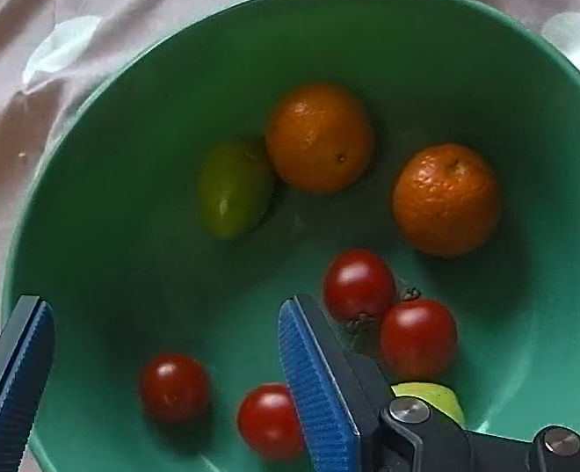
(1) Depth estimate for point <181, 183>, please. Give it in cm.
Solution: approximately 23.2 cm
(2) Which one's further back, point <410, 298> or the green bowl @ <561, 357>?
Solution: point <410, 298>
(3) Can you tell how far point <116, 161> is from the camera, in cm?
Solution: approximately 20.9 cm
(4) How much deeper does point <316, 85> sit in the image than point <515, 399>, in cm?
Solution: approximately 3.9 cm
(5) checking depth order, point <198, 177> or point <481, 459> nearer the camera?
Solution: point <481, 459>
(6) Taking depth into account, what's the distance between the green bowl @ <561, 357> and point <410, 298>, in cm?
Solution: approximately 6.3 cm
